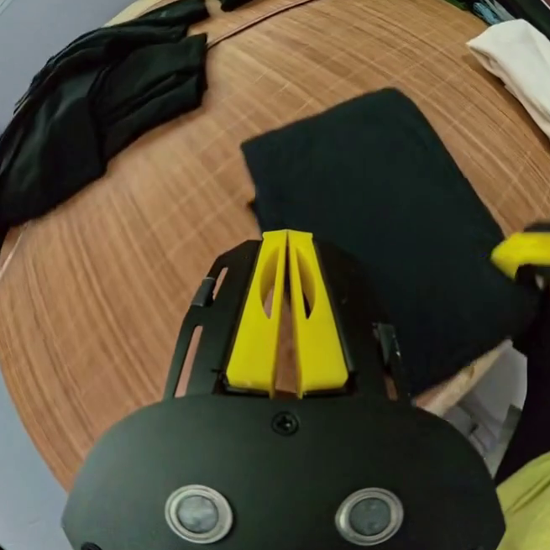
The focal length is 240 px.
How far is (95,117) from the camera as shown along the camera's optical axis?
0.34 metres

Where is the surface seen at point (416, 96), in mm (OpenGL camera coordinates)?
(255, 310, -293)

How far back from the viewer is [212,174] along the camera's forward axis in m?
0.35

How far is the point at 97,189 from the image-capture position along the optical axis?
0.40 m

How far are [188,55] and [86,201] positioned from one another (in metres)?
0.38

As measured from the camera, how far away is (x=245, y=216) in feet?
1.10

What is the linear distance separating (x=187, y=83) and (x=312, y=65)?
0.808 feet

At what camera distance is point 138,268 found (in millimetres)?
363

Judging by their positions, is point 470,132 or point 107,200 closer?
point 470,132

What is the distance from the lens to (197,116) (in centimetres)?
36.7

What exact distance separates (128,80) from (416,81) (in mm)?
589

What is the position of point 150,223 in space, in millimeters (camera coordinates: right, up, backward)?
(-213, 81, -364)

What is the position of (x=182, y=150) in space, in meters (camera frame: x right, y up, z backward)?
(-0.169, 0.216, -0.366)

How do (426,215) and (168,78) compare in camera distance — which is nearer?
(426,215)

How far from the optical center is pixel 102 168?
0.39m

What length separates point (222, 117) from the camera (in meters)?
0.36

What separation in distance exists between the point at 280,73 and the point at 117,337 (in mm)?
574

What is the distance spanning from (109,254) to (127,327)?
13.8cm

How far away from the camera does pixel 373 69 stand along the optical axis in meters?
0.31

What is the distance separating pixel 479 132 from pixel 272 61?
0.43 m

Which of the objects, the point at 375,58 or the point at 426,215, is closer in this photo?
the point at 426,215
